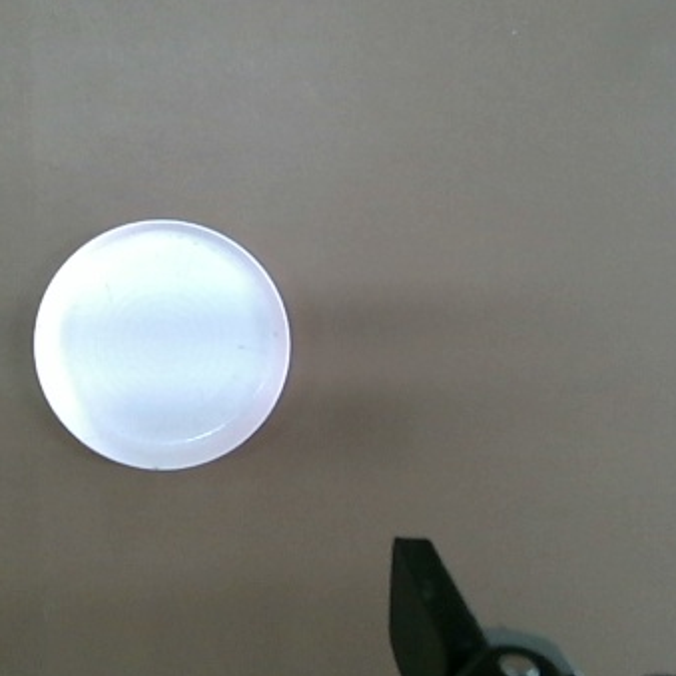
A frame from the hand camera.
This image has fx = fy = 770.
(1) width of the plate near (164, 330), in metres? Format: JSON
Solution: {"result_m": 0.186}
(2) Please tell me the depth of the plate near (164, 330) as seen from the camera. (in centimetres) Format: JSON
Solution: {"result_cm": 57.4}
